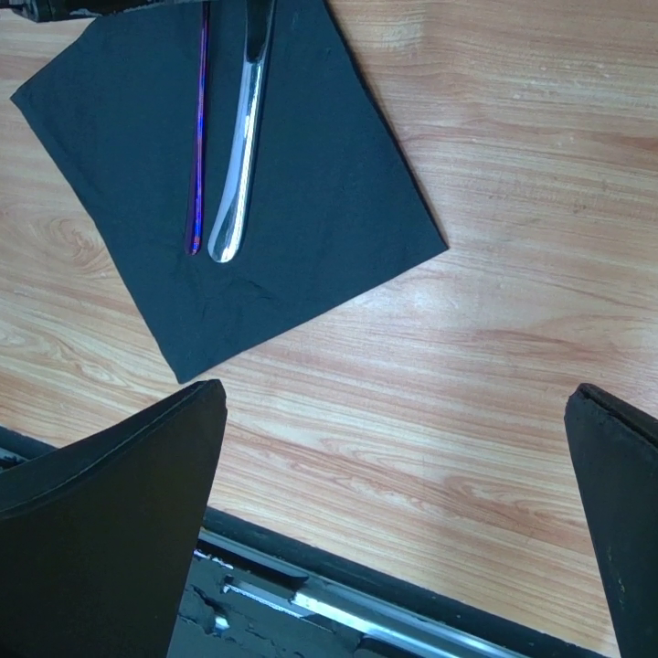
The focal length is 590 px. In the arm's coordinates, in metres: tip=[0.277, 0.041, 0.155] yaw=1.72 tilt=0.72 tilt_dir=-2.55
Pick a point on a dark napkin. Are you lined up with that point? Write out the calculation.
Dark napkin: pixel (343, 231)
Going straight down, the gripper lands at: (503, 292)
Offset right in the image ≈ -0.082 m
Offset up in the image ≈ 0.027 m
Image right, in the arm's axes = (cos(yaw), sin(yaw)) = (cos(1.72), sin(1.72)) = (-0.149, 0.989)
Image up, in the arm's axes = (-sin(yaw), cos(yaw)) = (-0.989, -0.149)
Move = offset right × image right + offset up × image up = -0.082 × (-0.149, 0.989) + 0.027 × (-0.989, -0.149) = (-0.014, -0.085) m
Target = tip + move = (0.277, 0.041) + (-0.014, -0.085) = (0.263, -0.044) m
Length of the move = √((-0.014)² + (-0.085)²) = 0.086 m
Lined up (within 0.02 m)? 0.086 ≥ 0.02, so no
